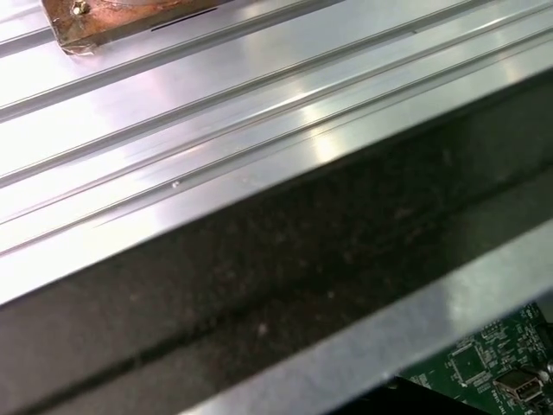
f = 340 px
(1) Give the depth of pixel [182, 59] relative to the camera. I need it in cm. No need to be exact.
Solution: 21 centimetres
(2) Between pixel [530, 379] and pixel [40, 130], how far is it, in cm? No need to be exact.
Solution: 30 centimetres
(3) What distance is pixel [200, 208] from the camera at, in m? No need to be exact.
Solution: 0.21 metres
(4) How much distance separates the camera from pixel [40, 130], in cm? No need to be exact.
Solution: 20 centimetres
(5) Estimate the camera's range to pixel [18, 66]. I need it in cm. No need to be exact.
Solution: 20 centimetres
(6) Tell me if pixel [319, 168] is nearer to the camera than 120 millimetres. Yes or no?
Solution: No
